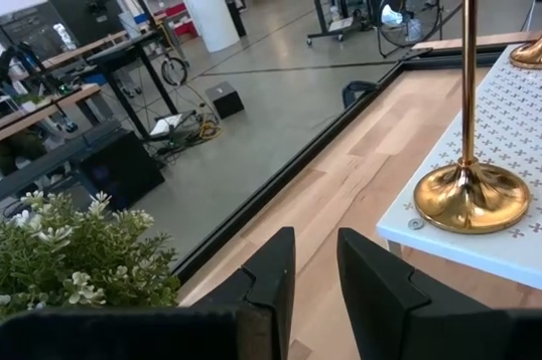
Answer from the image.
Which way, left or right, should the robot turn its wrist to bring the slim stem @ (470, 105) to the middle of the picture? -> right
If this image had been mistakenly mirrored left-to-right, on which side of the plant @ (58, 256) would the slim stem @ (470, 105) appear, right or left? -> left
